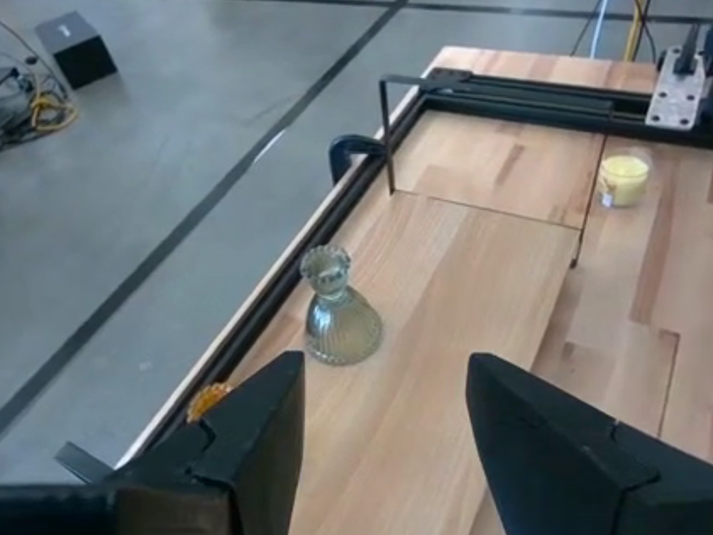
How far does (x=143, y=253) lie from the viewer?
1972mm

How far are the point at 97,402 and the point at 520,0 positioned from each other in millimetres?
2684

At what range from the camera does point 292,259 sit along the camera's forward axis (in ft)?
1.97

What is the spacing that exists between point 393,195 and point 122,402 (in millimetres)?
1262

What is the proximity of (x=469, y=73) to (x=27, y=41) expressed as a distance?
11.422 ft

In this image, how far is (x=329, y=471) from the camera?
400 millimetres

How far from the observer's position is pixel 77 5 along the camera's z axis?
12.261 ft

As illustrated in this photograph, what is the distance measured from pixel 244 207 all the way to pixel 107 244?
53.9 cm

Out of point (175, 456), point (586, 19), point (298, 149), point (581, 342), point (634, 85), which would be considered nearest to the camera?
point (175, 456)

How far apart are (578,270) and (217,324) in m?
1.31

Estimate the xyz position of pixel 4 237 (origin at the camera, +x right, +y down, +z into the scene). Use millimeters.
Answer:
(-1432, -120, 2164)

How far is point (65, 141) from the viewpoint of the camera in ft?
8.53

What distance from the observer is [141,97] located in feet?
9.14

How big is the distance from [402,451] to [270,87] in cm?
250.1

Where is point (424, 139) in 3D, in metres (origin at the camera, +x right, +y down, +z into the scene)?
(0.089, -0.170, 0.739)

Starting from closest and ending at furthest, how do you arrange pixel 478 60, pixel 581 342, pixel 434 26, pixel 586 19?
1. pixel 581 342
2. pixel 478 60
3. pixel 586 19
4. pixel 434 26

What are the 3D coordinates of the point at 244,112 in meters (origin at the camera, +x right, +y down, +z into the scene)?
(-0.518, -0.713, 2.523)

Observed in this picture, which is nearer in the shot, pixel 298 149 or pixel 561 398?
pixel 561 398

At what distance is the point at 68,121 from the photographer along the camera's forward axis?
273.8cm

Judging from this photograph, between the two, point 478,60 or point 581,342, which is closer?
point 581,342

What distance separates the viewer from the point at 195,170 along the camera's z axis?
226.7cm

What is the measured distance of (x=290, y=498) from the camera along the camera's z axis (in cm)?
8.9

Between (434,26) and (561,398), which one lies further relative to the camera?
(434,26)
